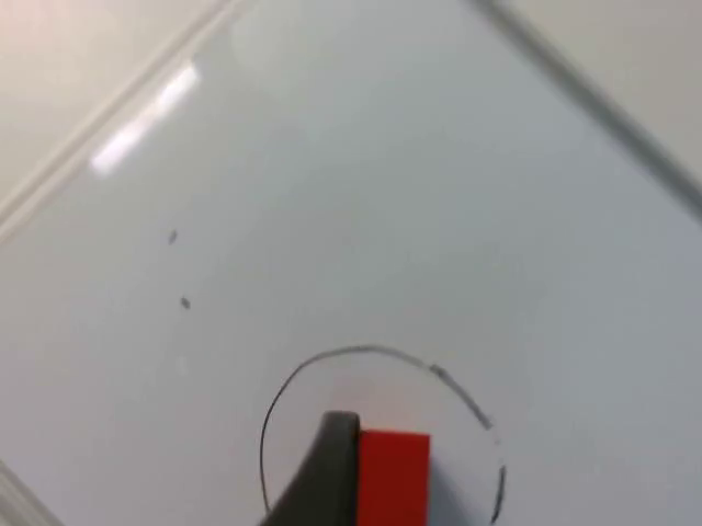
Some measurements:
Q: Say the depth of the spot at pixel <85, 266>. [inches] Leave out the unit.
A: 15.1
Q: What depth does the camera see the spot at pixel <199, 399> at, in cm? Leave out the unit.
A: 37.2
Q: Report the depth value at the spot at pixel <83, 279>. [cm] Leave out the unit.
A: 38.2
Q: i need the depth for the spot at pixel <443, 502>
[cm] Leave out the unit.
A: 36.6
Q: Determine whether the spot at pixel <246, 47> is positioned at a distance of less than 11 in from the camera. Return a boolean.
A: false
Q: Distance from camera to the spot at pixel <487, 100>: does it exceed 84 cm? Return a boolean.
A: false
